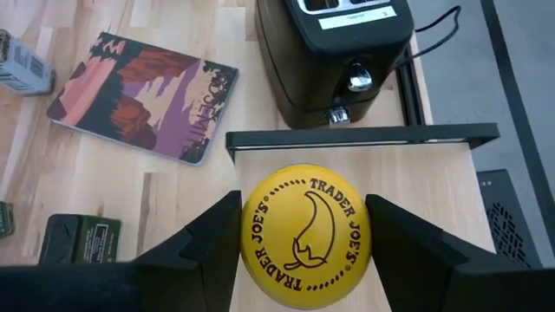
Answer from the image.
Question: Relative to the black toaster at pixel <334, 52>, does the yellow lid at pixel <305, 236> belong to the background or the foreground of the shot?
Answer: the foreground

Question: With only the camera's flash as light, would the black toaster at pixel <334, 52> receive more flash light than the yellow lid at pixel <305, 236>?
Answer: no

